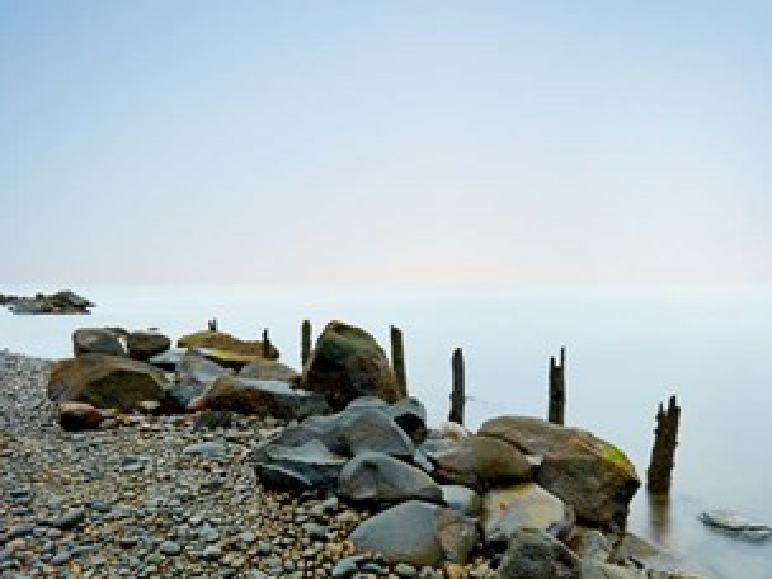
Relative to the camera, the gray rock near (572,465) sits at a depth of 3416 millimeters.
